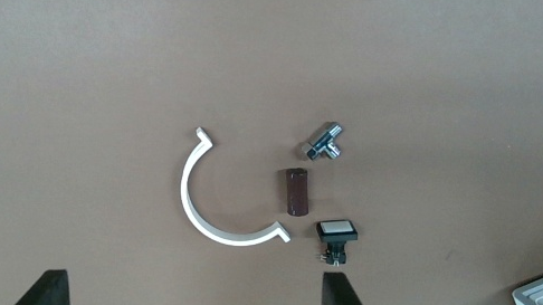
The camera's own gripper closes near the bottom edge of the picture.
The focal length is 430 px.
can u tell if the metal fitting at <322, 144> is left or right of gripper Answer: right
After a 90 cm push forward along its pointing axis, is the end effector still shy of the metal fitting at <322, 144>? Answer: no
